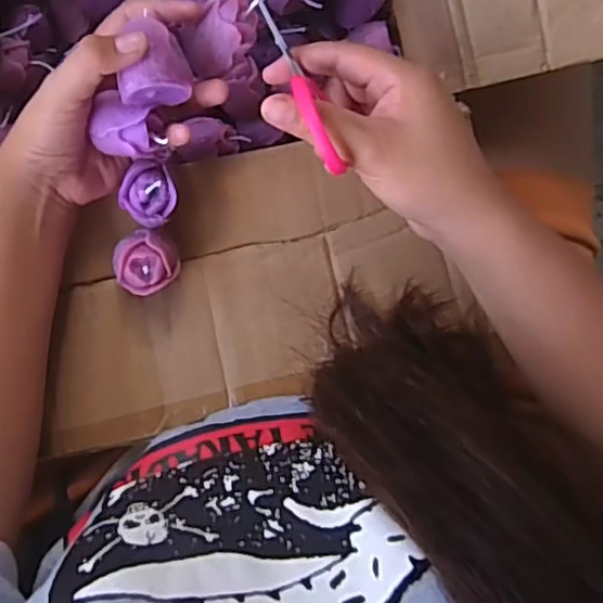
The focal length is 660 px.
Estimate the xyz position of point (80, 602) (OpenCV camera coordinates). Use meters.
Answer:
(-0.081, 0.105, 0.244)

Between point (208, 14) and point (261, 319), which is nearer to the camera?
point (208, 14)

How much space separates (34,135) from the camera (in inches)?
12.31

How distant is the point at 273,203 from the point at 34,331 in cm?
15.8

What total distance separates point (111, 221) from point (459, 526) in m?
0.240

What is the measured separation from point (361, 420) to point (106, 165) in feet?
0.632

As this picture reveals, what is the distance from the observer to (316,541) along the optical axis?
28.4cm

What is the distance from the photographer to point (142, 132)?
0.322 metres

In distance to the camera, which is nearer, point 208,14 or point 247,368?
point 208,14

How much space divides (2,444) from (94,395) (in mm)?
69

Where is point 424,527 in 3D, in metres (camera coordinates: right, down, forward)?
(0.038, 0.073, 0.252)

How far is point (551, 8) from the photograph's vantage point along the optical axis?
15.13 inches

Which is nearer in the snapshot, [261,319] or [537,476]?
[537,476]

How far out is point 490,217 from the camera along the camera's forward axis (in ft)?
1.071

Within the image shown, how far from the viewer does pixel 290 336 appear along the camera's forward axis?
0.395 m

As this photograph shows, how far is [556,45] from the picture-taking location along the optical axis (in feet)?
1.272

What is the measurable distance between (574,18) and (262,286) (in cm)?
23.3

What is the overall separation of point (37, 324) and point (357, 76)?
0.703 ft

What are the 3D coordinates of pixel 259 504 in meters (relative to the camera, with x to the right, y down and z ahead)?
(-0.022, 0.084, 0.301)

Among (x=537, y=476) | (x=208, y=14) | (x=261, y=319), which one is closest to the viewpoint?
(x=537, y=476)

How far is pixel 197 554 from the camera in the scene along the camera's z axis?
10.77 inches

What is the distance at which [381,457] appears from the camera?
0.906ft

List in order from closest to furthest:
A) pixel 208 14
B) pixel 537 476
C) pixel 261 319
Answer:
pixel 537 476 < pixel 208 14 < pixel 261 319
